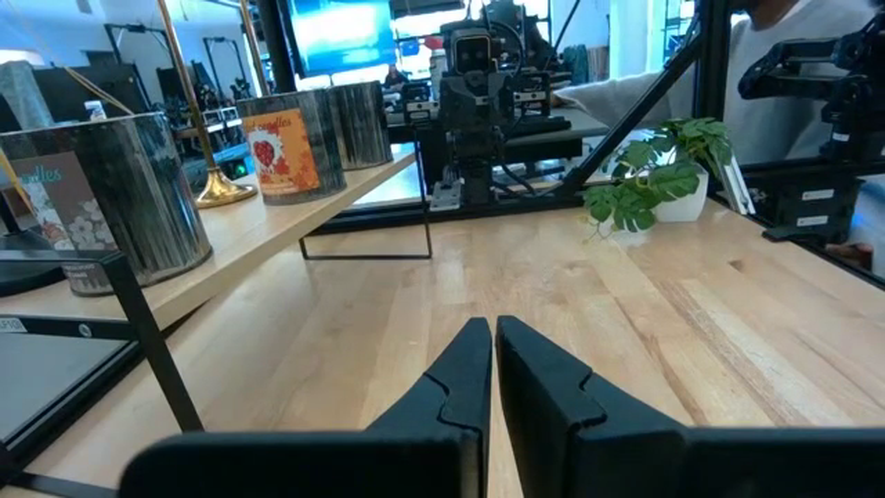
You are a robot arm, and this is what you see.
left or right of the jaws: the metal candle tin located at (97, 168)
Going by the photo, left.

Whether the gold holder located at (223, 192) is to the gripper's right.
No.

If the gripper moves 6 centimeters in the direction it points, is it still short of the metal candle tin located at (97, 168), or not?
Yes.

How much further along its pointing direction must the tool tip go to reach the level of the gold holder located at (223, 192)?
Looks like 327 millimeters.

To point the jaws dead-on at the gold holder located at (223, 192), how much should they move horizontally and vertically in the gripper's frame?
Go 226 millimeters left and 36 millimeters down.

